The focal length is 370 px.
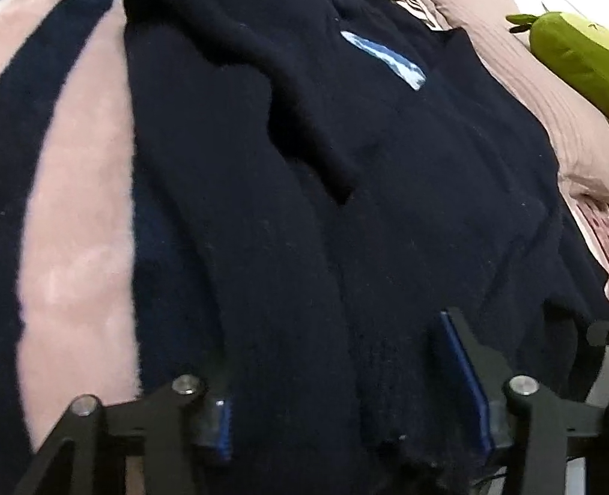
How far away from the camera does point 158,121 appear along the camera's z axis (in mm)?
117

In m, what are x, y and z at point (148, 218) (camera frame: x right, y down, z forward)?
(-0.050, -0.008, 0.110)

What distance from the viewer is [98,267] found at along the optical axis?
0.10 m

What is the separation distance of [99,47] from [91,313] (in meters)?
0.13

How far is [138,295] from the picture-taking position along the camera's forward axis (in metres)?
0.10

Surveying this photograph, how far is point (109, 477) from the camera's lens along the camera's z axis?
6.1 cm

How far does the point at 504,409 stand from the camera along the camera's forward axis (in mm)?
69

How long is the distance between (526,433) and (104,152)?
0.494 feet

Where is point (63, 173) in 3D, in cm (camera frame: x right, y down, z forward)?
(-8.4, -2.3, 10.5)

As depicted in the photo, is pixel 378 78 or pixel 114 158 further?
pixel 378 78

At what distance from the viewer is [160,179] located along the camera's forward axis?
113mm

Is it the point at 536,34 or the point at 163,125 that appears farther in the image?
the point at 536,34

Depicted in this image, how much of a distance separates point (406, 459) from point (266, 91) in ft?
0.43

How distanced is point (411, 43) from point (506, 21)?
1.331 ft

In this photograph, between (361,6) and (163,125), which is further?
(361,6)

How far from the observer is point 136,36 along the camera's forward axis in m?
0.12

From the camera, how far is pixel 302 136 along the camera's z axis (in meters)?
0.14
